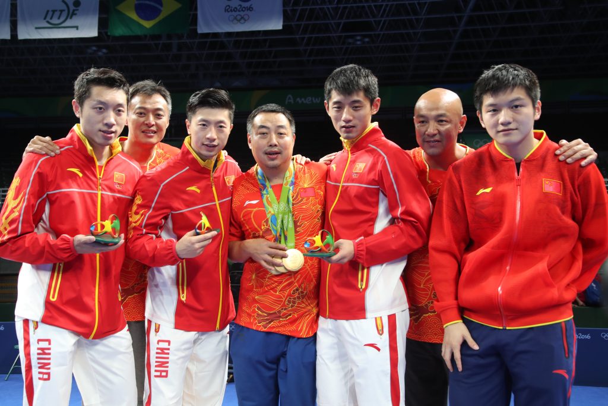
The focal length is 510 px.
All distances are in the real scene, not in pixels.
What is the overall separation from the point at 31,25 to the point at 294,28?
7.84 m

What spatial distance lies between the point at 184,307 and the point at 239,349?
426mm

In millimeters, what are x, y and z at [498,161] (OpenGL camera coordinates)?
(1018, 214, -2670)

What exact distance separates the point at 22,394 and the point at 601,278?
23.0ft

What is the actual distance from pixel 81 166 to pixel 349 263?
5.55 ft

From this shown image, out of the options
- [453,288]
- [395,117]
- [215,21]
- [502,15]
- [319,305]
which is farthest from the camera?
[395,117]

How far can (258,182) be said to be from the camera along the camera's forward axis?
3.29 metres

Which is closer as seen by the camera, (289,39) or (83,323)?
(83,323)

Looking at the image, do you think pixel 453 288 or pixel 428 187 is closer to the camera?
pixel 453 288

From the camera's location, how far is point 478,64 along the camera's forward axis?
60.7 feet

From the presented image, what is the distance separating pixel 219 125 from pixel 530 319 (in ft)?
6.83

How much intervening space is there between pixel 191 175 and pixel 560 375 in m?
2.31

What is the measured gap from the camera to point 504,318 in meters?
2.50

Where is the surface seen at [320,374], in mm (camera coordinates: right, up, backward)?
(95, -998, -2967)

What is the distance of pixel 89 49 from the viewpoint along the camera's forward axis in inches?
726

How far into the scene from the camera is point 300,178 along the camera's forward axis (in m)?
3.27

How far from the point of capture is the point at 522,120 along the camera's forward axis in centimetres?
257

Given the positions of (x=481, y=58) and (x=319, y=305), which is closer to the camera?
(x=319, y=305)

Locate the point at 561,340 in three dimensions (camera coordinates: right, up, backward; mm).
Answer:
(1231, -656, -2439)

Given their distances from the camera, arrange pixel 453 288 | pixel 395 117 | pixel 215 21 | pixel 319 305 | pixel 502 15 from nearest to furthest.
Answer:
pixel 453 288 < pixel 319 305 < pixel 215 21 < pixel 502 15 < pixel 395 117

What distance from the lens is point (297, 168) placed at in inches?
131

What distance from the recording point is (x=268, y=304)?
3082 mm

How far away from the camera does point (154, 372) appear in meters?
3.04
